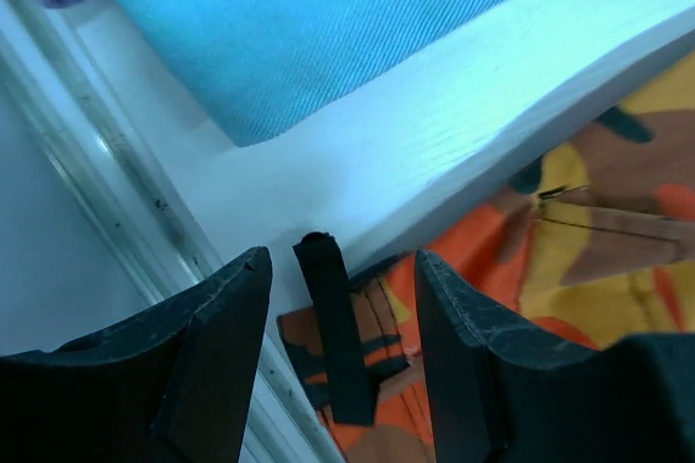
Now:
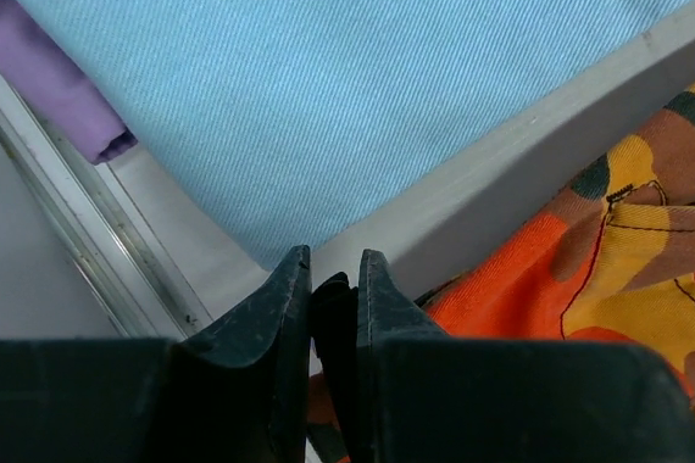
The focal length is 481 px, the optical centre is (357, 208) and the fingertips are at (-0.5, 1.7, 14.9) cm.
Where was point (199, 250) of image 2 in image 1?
[172, 128]
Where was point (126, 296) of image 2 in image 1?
[93, 176]
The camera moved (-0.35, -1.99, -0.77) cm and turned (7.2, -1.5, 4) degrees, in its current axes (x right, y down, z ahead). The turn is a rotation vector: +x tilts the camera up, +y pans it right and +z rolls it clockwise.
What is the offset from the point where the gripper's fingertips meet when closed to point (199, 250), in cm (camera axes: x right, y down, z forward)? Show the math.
Same point in image 1: (172, 128)
Lens distortion: small
Corrected for the turn = (172, 128) rotated by (-7.2, 1.5, -4) degrees = (185, 202)
Parallax in y = 202 - 250 = -48 px
Pixels from centre = 202 - 208 = -6 px
Depth = (focal length * move down - pixels from centre * move ahead) / parallax = (481 * (-1.99) - (-6) * (-0.77)) / (-48) = (-957.19 - 4.62) / (-48) = -961.81 / (-48) = 20.0 cm
Right of the camera = (x - centre x) * depth / focal length = (199 - 357) * 20.0 / 481 = -6.6 cm
Down from the camera = (y - centre y) * depth / focal length = (250 - 208) * 20.0 / 481 = 1.7 cm
From the fingertips = (right, down, depth) - fingertips = (-6.6, 1.7, 20.0) - (-0.5, 1.7, 14.9) = (-6.1, 0.0, 5.1) cm
If I closed now, would that point be between the fingertips? no
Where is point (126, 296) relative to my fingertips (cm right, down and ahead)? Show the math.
Same point in image 1: (93, 176)
Lens distortion: small
Corrected for the turn = (93, 176) rotated by (-7.2, 1.5, -4) degrees = (109, 254)
Parallax in y = 254 - 296 = -42 px
Pixels from centre = 254 - 208 = 46 px
Depth = (focal length * move down - pixels from centre * move ahead) / parallax = (481 * (-1.99) - 46 * (-0.77)) / (-42) = (-957.19 - (-35.42)) / (-42) = -921.77 / (-42) = 21.9 cm
Right of the camera: about -10.7 cm
Down from the camera: about 4.1 cm
From the fingertips = (right, down, depth) - fingertips = (-10.7, 4.1, 21.9) - (-0.5, 1.7, 14.9) = (-10.2, 2.4, 7.0) cm
If I closed now, would that point be between the fingertips? no
